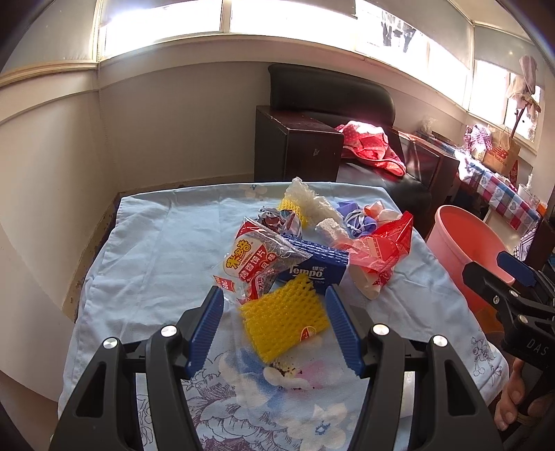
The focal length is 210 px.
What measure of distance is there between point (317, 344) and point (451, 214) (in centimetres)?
40.9

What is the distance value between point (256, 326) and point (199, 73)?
1.216m

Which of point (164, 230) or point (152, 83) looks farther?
point (152, 83)

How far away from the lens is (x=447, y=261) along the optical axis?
0.260 meters

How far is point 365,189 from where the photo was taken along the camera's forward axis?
1.318ft

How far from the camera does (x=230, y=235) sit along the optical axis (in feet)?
0.959

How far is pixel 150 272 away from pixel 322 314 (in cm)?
20.5

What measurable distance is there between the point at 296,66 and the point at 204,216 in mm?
1074

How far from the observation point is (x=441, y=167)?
2.341 feet

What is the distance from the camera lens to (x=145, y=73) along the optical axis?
729 millimetres

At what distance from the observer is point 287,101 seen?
919 millimetres

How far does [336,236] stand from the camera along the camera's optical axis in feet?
0.833

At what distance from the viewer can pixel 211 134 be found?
1110 mm

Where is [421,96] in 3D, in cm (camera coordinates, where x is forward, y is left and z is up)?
(115.7, -119.0, 112.9)

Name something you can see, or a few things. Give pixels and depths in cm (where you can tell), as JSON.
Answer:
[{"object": "Tempo tissue pack", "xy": [314, 265], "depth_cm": 20.2}, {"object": "blue floral tablecloth", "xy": [156, 257], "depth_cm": 25.0}, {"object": "yellow foam fruit net", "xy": [284, 317]}, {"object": "rice-cracker wrapper", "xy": [255, 262], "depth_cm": 17.4}]

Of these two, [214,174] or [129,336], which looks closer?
[129,336]

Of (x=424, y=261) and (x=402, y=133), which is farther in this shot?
(x=402, y=133)

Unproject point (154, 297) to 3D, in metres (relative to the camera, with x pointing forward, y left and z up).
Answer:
(0.204, 0.135, -0.069)
